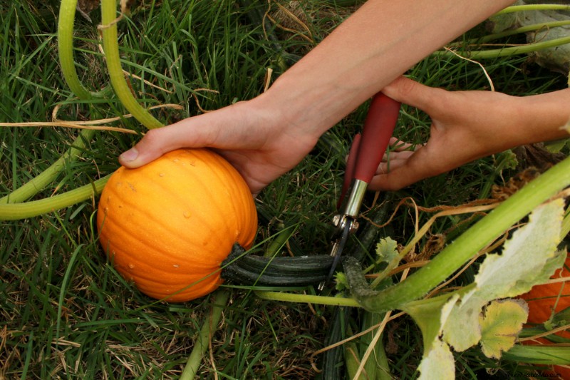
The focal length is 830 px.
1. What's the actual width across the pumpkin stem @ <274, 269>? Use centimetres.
2.7
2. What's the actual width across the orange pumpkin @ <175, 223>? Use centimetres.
14.5
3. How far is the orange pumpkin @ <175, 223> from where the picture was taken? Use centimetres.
76.1
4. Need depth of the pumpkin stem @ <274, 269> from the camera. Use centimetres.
83.1
